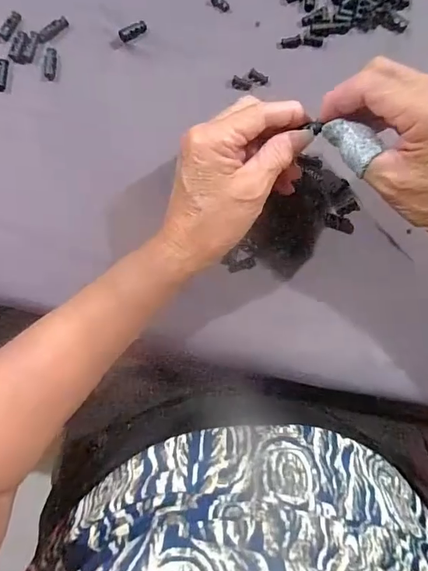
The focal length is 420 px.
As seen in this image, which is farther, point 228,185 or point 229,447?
point 229,447

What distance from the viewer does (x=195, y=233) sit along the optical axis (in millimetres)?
257

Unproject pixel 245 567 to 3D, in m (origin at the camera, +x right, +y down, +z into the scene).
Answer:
(0.016, 0.145, 0.239)

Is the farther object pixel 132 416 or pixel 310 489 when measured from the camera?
pixel 132 416

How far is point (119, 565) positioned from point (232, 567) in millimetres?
60

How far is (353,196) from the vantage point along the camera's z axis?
329 millimetres

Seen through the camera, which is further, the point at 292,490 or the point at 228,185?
the point at 292,490

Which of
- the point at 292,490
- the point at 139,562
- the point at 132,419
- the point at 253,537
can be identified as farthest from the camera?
the point at 132,419

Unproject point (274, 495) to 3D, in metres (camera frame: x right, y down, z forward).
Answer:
(0.039, 0.134, 0.291)

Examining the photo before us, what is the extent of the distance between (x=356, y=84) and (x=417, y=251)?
0.488 feet

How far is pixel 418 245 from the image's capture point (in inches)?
12.82

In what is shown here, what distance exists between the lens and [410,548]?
12.13 inches

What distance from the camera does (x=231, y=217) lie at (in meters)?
0.257

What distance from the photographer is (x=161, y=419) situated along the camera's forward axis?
15.49 inches

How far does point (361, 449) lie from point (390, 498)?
3.4 centimetres

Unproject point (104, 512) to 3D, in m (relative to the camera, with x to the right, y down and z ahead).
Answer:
(-0.075, 0.152, 0.305)

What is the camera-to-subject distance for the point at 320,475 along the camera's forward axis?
11.95 inches

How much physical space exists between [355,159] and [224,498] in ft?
0.764

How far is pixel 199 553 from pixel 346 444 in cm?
14.0

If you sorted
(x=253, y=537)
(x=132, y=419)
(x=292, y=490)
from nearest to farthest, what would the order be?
1. (x=253, y=537)
2. (x=292, y=490)
3. (x=132, y=419)

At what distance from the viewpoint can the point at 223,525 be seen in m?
0.267

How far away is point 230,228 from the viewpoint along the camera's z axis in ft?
0.854

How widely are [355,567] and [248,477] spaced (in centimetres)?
7.7
